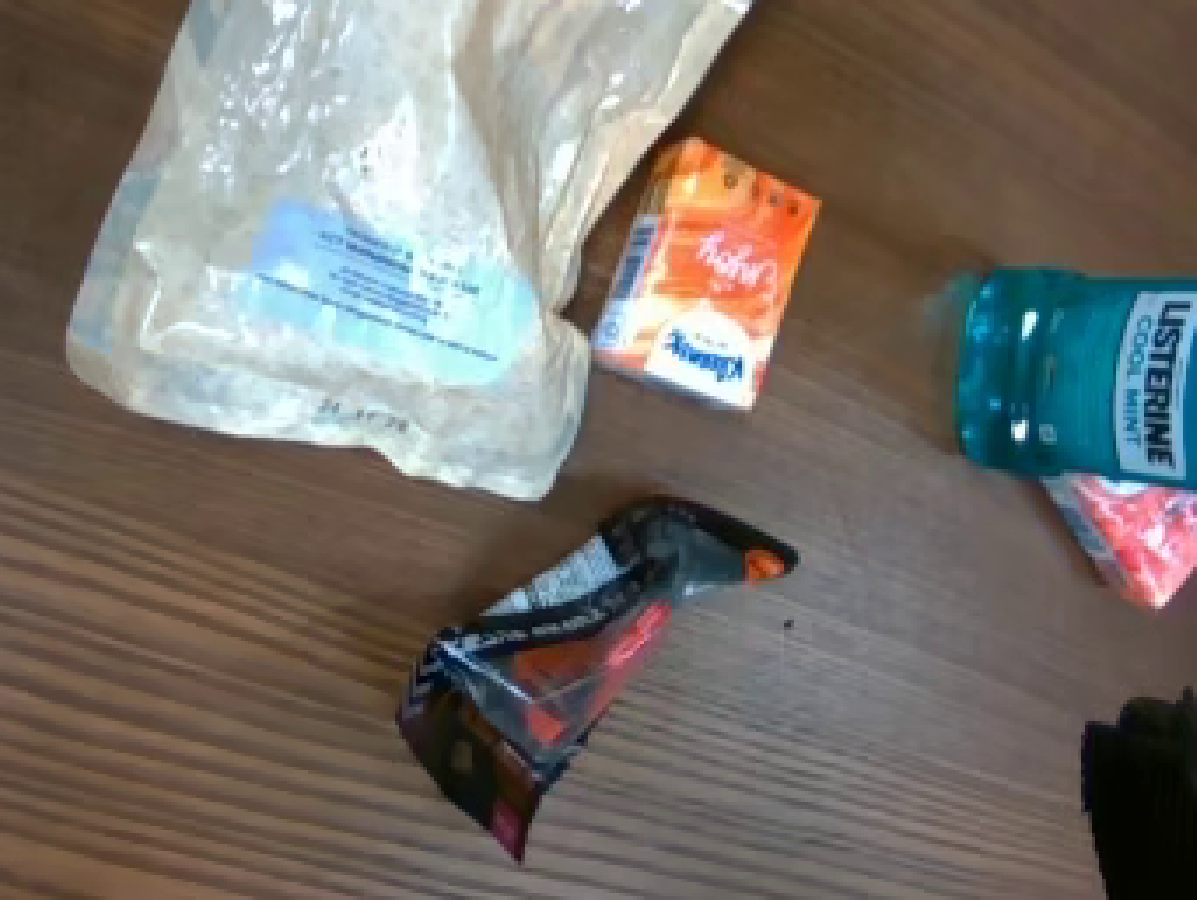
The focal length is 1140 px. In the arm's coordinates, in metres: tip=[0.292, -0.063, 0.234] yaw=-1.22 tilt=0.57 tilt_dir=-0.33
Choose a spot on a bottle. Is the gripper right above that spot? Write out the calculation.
Bottle: pixel (1167, 386)
Where the gripper would land: (206, 454)
Offset right in the picture ≈ 0.276 m
Offset up in the picture ≈ 0.023 m
Picture right, in the arm's axes = (cos(yaw), sin(yaw)) = (cos(-1.22), sin(-1.22)) = (0.344, -0.939)
Picture up, in the arm's axes = (-sin(yaw), cos(yaw)) = (0.939, 0.344)
Move = offset right × picture right + offset up × picture up = 0.276 × (0.344, -0.939) + 0.023 × (0.939, 0.344) = (0.117, -0.251) m
Goal = tip + move = (0.292, -0.063) + (0.117, -0.251) = (0.409, -0.314) m
Distance to move = √(0.117² + (-0.251)²) = 0.277 m
Lined up (within 0.02 m)? 0.277 ≥ 0.02, so no
